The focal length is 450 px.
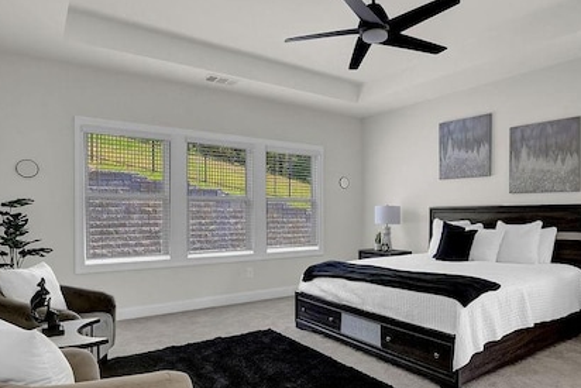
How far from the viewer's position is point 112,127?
17.1ft

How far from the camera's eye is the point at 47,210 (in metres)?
4.84

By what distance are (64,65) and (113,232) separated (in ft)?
5.79

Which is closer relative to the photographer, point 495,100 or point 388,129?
point 495,100

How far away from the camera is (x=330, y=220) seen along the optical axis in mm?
6700

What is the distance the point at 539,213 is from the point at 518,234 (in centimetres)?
43

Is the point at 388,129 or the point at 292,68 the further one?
the point at 388,129

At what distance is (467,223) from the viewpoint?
4.97 meters

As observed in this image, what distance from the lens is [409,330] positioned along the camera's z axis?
3.10m

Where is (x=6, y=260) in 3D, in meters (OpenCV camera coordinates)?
(-2.62, 0.64, 4.56)

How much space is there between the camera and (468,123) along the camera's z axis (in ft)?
17.4

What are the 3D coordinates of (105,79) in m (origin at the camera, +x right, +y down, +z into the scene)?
(-1.94, -1.20, 5.20)

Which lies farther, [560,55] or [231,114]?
[231,114]

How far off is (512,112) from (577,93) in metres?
0.71

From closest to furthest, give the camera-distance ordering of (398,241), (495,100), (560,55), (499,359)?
(499,359) < (560,55) < (495,100) < (398,241)

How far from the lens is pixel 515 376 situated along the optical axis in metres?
2.94

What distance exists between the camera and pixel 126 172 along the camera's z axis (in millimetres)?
5296

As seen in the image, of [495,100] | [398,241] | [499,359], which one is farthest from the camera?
[398,241]

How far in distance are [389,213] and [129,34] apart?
3.63 metres

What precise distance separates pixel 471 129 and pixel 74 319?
14.8 ft

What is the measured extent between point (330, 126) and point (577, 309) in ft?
13.7

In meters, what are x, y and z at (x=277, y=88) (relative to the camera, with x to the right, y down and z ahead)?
(-0.13, -1.26, 5.55)

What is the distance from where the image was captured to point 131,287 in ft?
16.9
